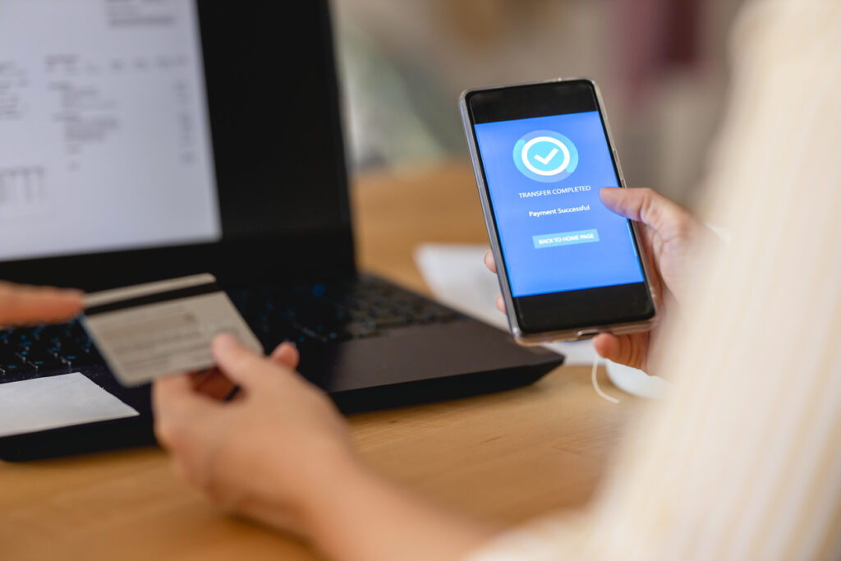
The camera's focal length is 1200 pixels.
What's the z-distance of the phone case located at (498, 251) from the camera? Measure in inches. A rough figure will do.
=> 28
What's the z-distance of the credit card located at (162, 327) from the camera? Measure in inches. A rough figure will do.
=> 24
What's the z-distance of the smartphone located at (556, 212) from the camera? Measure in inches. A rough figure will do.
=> 28
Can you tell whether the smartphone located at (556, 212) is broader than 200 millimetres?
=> No.
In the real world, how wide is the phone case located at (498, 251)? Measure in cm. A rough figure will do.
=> 9
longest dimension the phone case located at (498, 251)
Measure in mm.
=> 154
